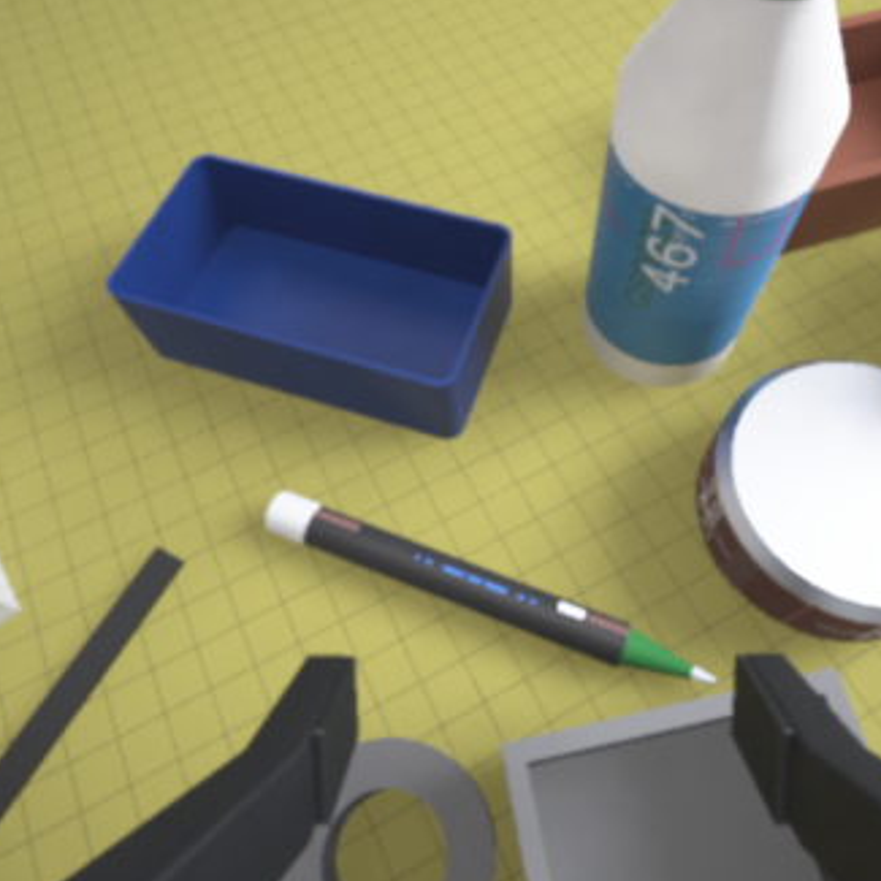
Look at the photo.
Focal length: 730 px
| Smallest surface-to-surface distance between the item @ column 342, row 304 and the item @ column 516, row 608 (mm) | 37 |
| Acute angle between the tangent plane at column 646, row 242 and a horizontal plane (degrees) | 90 |
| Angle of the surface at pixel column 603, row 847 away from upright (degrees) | 90 |
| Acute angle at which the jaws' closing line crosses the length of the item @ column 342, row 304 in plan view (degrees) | 18 |
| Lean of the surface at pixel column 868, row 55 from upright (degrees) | 0 |
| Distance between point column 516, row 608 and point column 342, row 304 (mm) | 137 |
